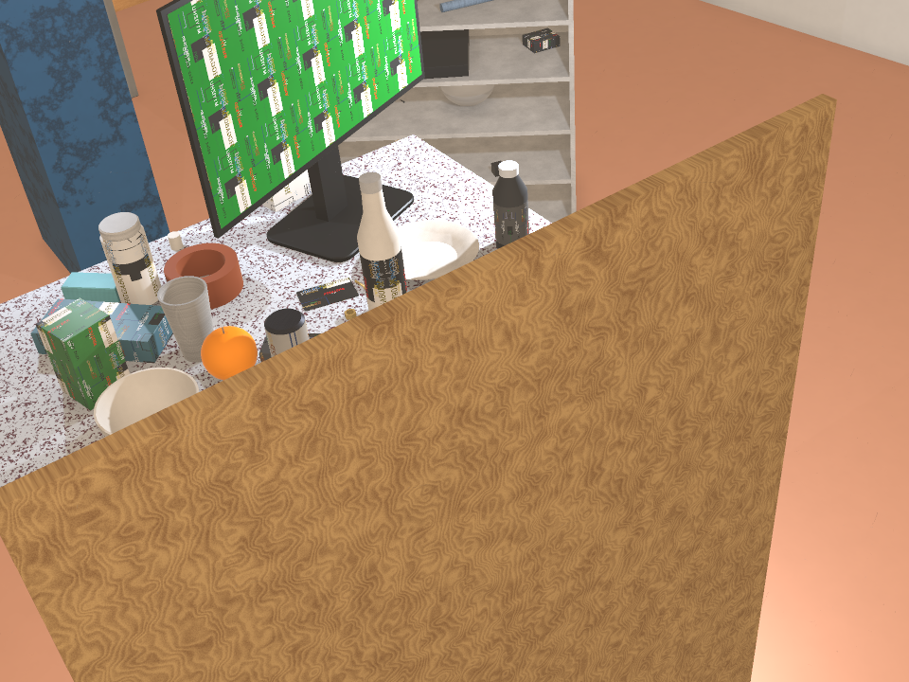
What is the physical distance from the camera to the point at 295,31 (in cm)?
162.0

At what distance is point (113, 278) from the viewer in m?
1.728

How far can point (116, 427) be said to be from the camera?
58.06 inches

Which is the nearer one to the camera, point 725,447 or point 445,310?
point 445,310

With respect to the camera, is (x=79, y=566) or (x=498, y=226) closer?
(x=79, y=566)

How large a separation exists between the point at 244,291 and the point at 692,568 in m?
0.786

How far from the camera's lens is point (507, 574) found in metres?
1.304

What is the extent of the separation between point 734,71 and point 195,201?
196.6cm

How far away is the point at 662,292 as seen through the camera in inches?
47.70

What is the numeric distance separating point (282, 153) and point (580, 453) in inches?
27.55

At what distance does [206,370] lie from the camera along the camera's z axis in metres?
1.579

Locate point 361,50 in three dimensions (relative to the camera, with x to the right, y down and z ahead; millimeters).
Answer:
(-148, -461, 1769)

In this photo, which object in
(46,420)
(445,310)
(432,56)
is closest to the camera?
(445,310)

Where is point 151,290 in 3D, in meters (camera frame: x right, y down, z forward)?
(-0.459, -0.077, 1.693)

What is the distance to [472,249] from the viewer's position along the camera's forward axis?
1.729m

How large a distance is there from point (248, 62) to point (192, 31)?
0.394 feet

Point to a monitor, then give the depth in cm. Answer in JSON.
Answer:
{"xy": [289, 104], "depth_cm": 165.3}

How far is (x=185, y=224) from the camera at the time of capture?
351.3 centimetres
